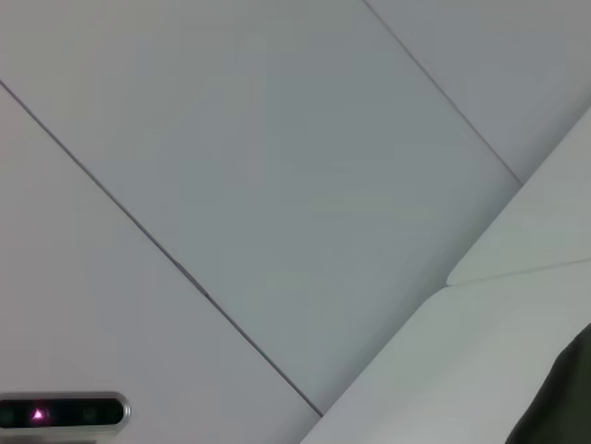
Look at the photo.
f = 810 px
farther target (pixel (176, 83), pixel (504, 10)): pixel (504, 10)
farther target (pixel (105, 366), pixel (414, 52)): pixel (414, 52)
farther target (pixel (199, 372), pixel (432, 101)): pixel (432, 101)
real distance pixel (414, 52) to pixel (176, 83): 30.7 cm
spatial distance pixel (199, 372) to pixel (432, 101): 43.9 cm
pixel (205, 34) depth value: 92.9 cm
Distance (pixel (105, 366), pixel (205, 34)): 38.4 cm
